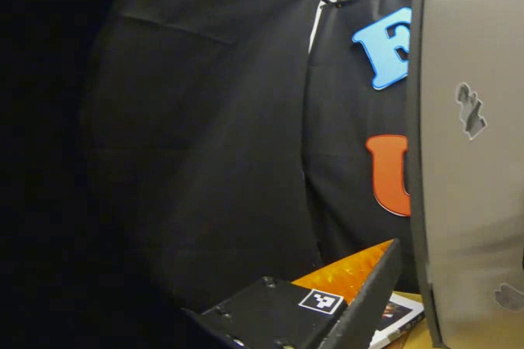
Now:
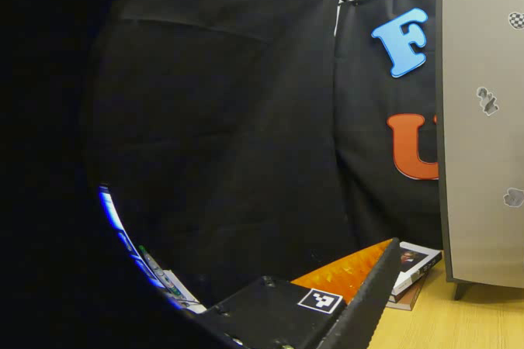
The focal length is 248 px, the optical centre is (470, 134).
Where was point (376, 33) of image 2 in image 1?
[357, 37]
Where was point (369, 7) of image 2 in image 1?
[353, 9]
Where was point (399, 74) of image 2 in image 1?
[381, 86]
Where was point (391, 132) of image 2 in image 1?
[371, 156]
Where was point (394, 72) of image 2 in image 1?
[376, 83]
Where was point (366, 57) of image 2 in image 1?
[345, 66]
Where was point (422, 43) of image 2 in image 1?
[408, 45]
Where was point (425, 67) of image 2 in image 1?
[413, 77]
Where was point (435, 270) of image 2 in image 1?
[418, 329]
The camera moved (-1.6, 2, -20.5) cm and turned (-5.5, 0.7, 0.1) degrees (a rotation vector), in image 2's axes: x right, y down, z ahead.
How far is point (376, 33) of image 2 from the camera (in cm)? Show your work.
In image 1: (357, 37)
Lens distortion: too large to triangulate
Estimated depth: about 95.8 cm
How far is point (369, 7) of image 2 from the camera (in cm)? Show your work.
In image 1: (353, 9)
Lens distortion: too large to triangulate
Estimated depth: about 95.3 cm
